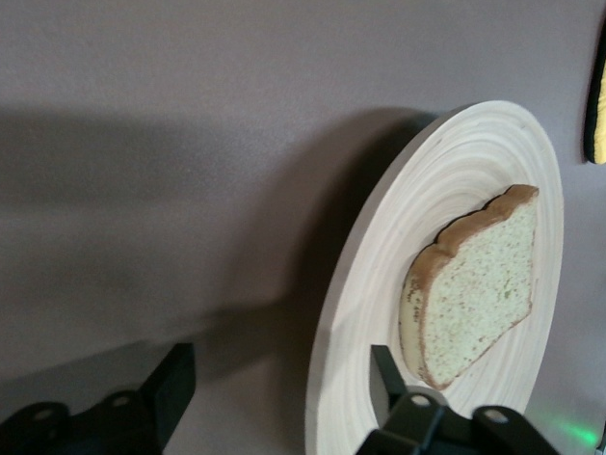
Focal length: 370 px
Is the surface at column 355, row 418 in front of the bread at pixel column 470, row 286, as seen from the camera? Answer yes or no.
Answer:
yes
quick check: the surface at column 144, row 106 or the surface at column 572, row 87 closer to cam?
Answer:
the surface at column 144, row 106
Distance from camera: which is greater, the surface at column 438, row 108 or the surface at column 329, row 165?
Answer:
the surface at column 438, row 108
